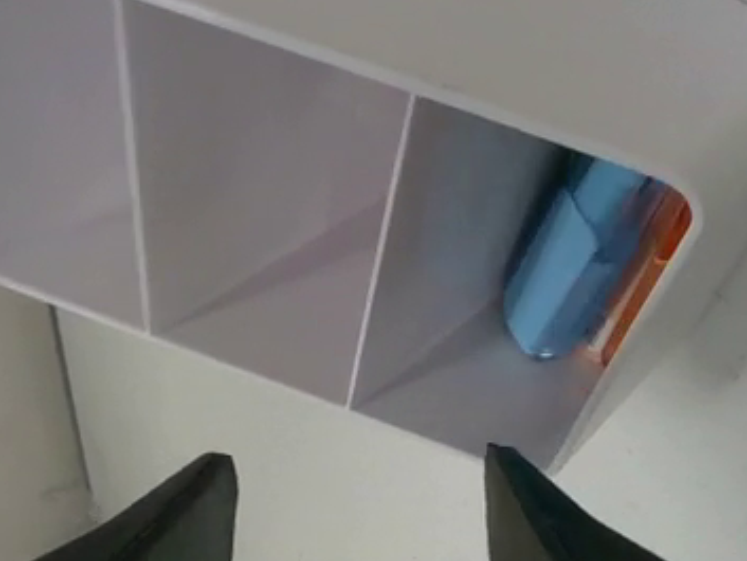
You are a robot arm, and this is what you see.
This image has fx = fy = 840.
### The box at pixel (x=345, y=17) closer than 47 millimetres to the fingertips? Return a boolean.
false

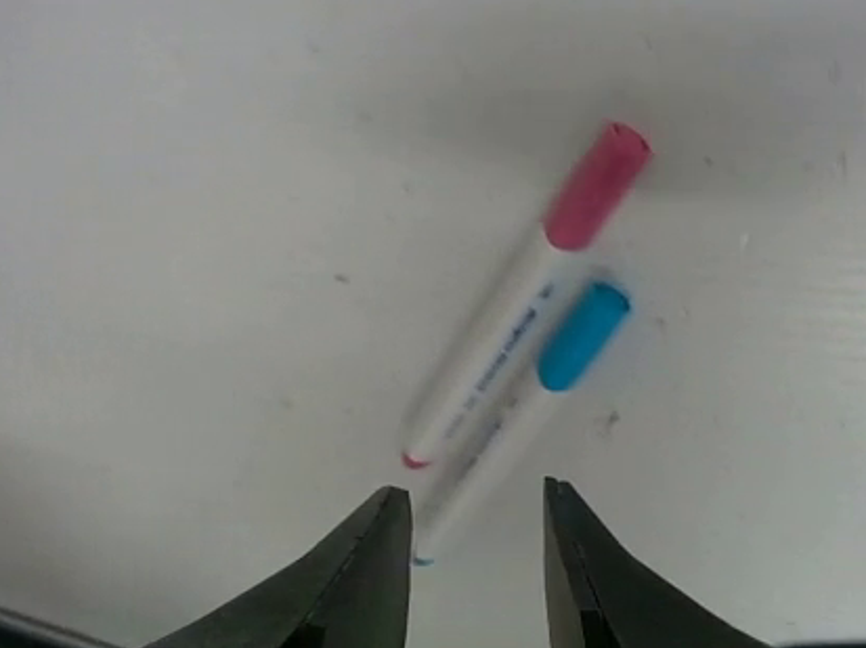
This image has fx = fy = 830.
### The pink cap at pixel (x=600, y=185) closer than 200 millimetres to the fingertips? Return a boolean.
true

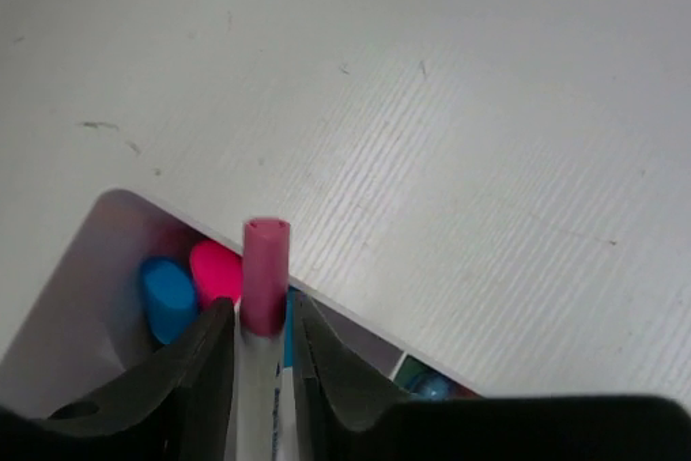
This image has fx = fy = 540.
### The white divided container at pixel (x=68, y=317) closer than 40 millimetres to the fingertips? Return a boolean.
false

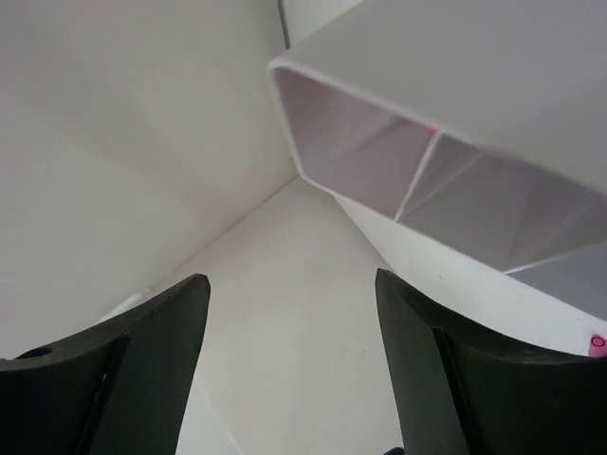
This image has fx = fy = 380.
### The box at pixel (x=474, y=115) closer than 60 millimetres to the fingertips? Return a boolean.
false

